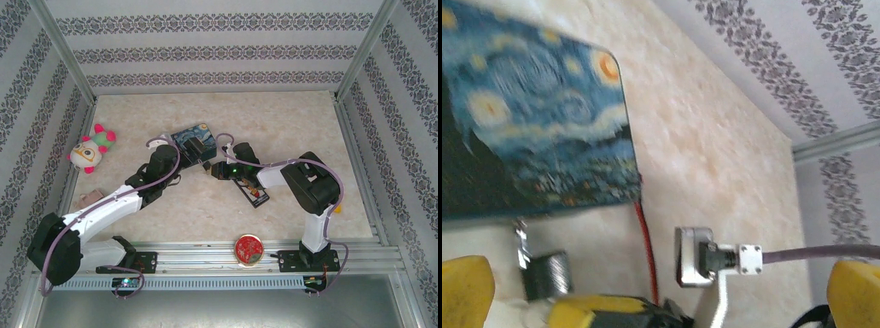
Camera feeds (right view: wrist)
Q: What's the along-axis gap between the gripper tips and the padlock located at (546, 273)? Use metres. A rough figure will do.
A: 0.10m.
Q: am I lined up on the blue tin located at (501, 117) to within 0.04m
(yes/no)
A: No.
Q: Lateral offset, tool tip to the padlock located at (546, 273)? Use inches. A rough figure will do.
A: 3in left.
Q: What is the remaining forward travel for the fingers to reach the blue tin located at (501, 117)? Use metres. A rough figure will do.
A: 0.11m.
